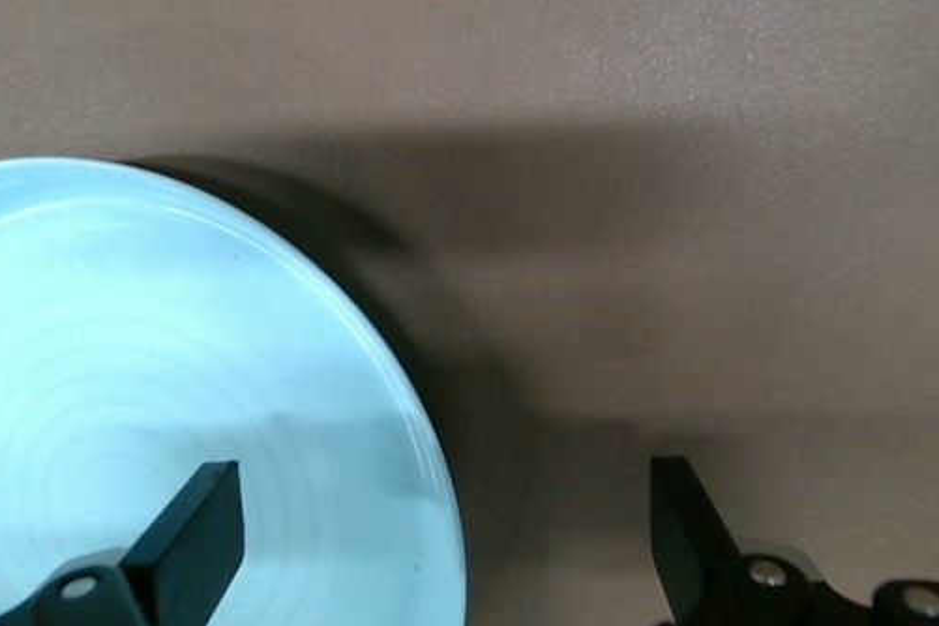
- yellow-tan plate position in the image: Yellow-tan plate not visible
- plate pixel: 117,396
